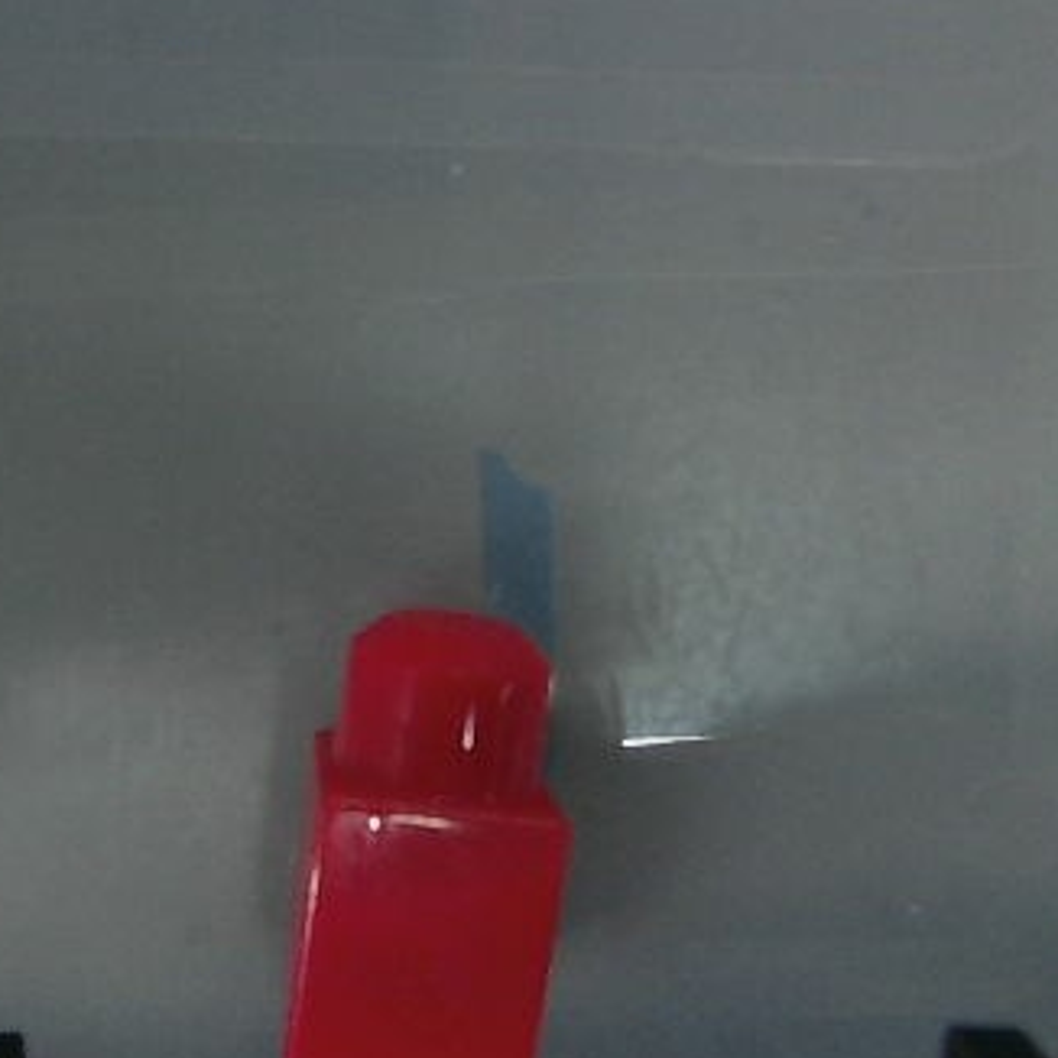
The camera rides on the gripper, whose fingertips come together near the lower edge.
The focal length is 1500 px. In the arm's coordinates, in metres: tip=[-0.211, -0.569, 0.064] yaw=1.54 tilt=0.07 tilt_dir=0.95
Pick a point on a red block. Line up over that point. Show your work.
Red block: at (436, 871)
Where the gripper would land: (464, 954)
Offset right in the image: about -0.003 m
Offset up in the image: about 0.011 m
Image right, in the arm's axes = (cos(yaw), sin(yaw)) = (cos(1.54), sin(1.54)) = (0.031, 1.000)
Image up, in the arm's axes = (-sin(yaw), cos(yaw)) = (-1.000, 0.031)
Move = offset right * image right + offset up * image up = -0.003 * (0.031, 1.000) + 0.011 * (-1.000, 0.031) = (-0.011, -0.003) m
Goal = tip + move = (-0.211, -0.569) + (-0.011, -0.003) = (-0.222, -0.572) m
Distance to move = sqrt((-0.011)^2 + (-0.003)^2) = 0.011 m
Lined up before moving (within 0.02 m)? 0.011 < 0.02, so yes
